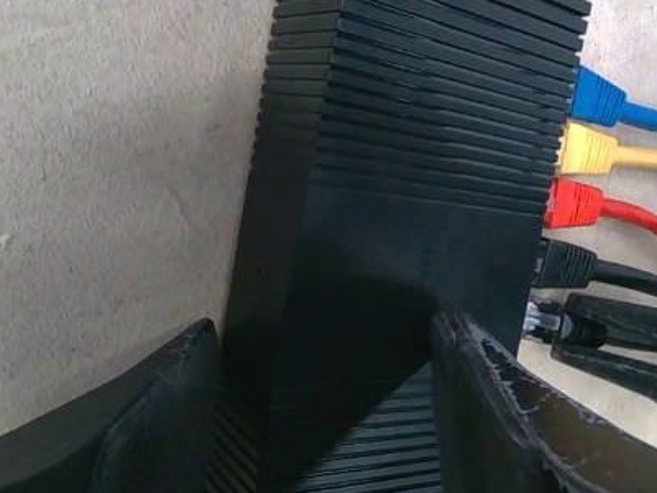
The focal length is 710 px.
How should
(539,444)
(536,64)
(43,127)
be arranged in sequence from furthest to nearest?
1. (536,64)
2. (43,127)
3. (539,444)

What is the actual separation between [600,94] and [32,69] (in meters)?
0.132

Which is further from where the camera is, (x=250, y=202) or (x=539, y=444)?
(x=250, y=202)

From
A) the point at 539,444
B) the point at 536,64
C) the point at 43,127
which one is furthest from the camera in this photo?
the point at 536,64

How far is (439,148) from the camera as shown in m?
0.142

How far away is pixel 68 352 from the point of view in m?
0.140

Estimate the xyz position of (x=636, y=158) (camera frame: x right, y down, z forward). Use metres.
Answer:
(0.092, -0.026, 0.204)

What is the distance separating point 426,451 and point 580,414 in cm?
6.9

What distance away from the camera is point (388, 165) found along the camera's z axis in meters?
0.137

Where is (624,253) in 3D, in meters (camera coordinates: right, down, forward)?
(0.096, 0.002, 0.223)

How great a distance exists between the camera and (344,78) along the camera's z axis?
0.425 feet

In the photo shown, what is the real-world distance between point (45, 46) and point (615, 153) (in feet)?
0.468

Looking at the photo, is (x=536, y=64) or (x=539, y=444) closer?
(x=539, y=444)

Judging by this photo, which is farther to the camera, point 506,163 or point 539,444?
point 506,163

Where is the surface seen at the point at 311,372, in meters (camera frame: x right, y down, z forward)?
(-0.003, 0.024, 0.138)

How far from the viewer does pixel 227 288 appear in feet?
0.507

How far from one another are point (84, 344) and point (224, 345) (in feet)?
0.090

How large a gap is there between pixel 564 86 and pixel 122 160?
97 millimetres

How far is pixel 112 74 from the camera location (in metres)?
0.133

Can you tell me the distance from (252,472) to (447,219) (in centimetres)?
6.3

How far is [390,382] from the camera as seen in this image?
0.483 ft

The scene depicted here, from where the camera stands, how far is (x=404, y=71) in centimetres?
13.5

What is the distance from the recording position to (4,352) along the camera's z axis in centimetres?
13.4
